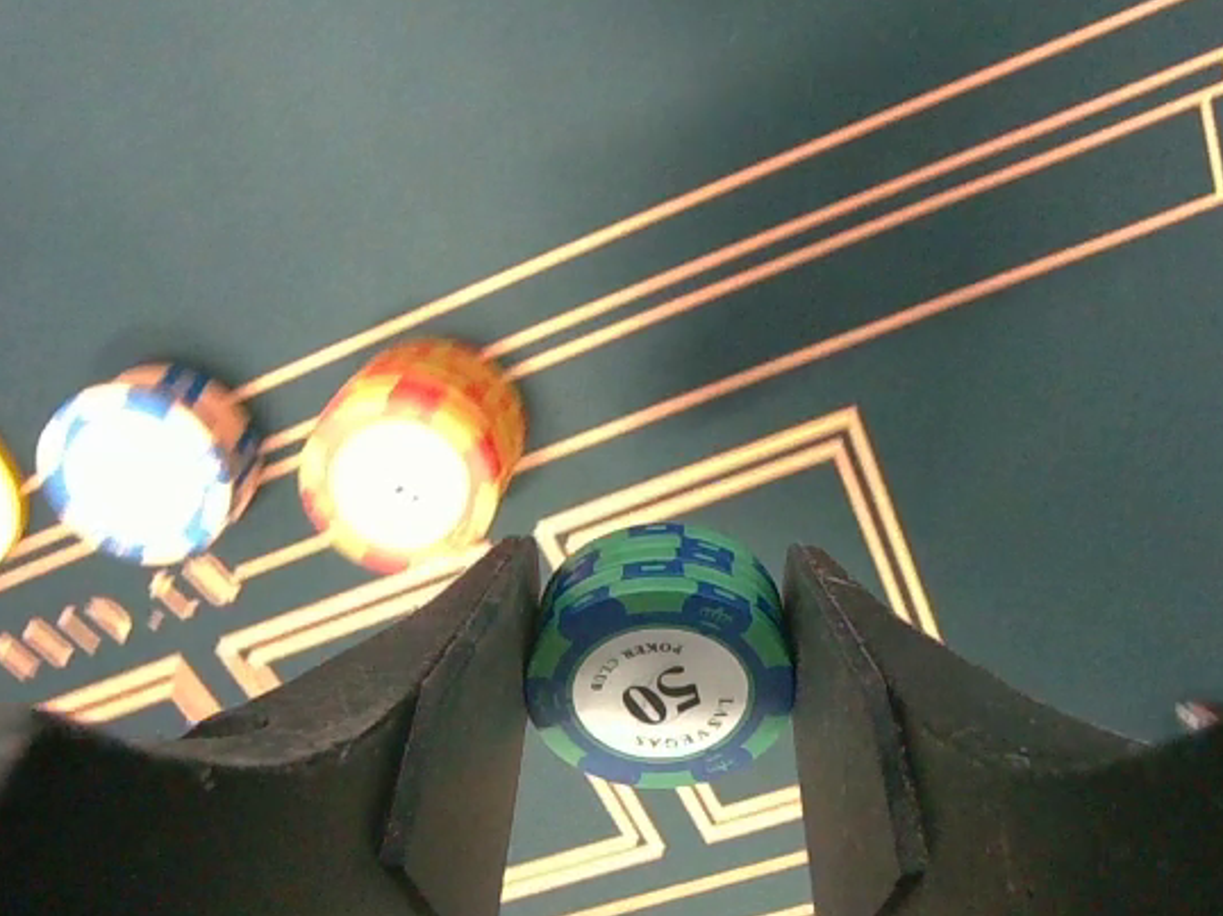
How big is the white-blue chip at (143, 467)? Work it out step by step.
Actual span ≈ 4.4 cm
Endpoints: (78, 534), (224, 387)
Span in pixels = √((224 − 78)² + (534 − 387)²) = 207 px
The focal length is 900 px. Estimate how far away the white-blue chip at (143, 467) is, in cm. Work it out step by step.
Depth = focal length × actual span ÷ span in pixels = 900 × 4.4 ÷ 207 = 19.1 cm
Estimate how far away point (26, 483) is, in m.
0.209
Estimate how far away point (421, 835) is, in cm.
7.8
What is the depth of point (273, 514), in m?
0.210
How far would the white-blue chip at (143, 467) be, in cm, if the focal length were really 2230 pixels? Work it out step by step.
Depth = focal length × actual span ÷ span in pixels = 2230 × 4.4 ÷ 207 = 47.4 cm
